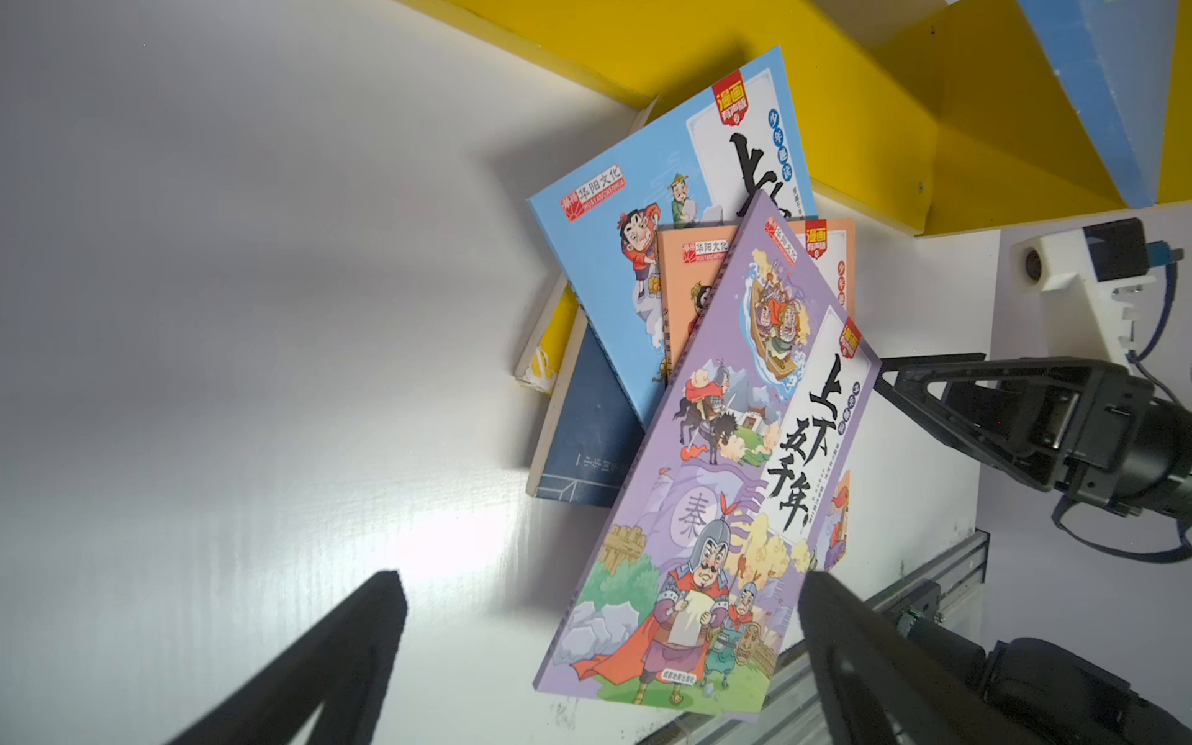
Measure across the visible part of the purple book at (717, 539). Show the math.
True size ~ 24.1 cm
Edge pixels: (643, 704), (831, 288)
Size in the image = sqrt((831 - 643)**2 + (704 - 288)**2) = 457 px
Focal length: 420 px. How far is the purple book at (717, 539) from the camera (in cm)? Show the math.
Distance from the camera = focal length * true size / size in the image = 420 * 24.1 / 457 = 22.1 cm
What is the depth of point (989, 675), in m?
0.37
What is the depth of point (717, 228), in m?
0.20
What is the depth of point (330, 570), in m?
0.15
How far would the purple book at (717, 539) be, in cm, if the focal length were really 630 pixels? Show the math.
Distance from the camera = focal length * true size / size in the image = 630 * 24.1 / 457 = 33.2 cm
